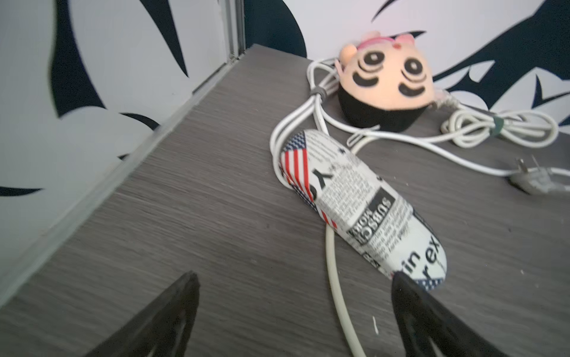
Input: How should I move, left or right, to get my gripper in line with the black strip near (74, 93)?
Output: left
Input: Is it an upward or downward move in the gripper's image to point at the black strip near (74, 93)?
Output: up
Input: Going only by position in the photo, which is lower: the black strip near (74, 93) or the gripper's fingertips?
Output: the gripper's fingertips
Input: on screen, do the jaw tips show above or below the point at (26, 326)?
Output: above
